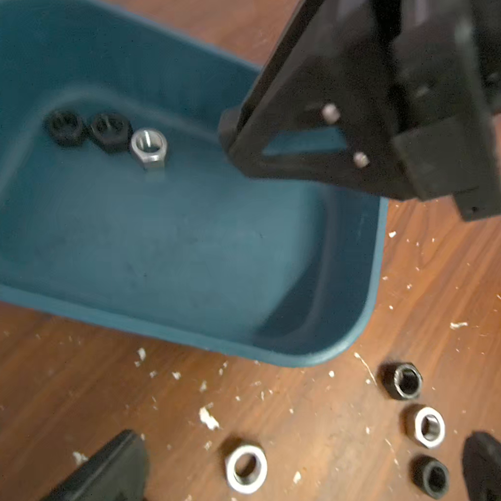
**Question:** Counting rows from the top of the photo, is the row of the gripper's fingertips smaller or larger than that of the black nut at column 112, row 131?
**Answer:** The row number is larger for the gripper's fingertips.

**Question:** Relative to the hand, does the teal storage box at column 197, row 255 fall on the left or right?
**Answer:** Left, judging by the image.

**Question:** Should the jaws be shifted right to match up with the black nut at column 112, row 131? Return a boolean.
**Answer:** False

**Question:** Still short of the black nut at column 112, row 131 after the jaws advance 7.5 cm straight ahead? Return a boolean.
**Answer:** True

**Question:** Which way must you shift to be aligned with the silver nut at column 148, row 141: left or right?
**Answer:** Left, no doubt.

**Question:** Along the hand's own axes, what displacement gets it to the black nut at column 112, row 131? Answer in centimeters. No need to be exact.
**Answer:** It's 13 cm left, 5 cm up and 18 cm forward in the gripper's frame.

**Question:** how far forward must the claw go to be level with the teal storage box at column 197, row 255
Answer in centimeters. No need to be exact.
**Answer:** 14 cm or so.

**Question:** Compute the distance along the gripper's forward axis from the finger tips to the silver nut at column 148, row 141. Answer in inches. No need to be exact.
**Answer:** Roughly 7 in.

